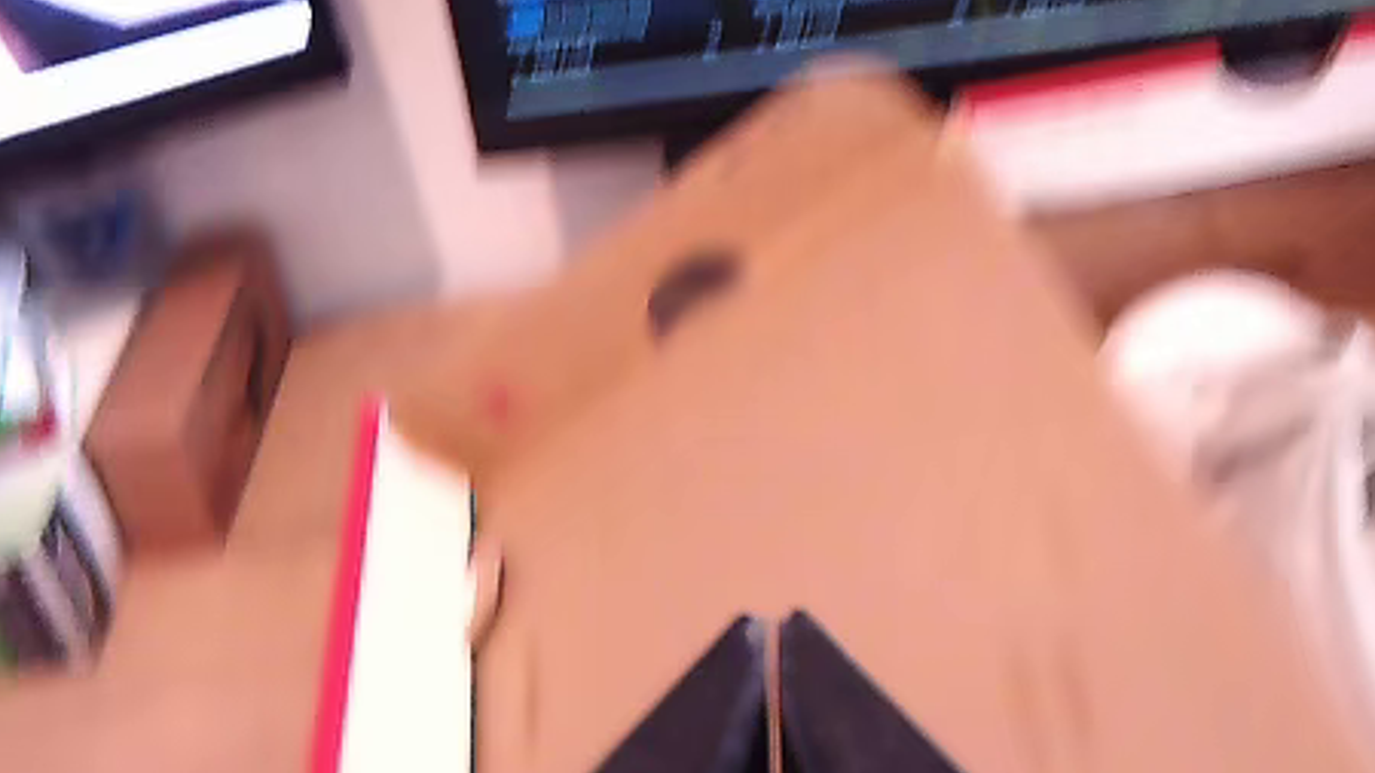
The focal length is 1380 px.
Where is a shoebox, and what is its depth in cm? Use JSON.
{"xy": [190, 395], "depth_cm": 46.6}
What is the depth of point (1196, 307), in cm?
46.2
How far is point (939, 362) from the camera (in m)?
0.343
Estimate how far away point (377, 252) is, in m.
0.597
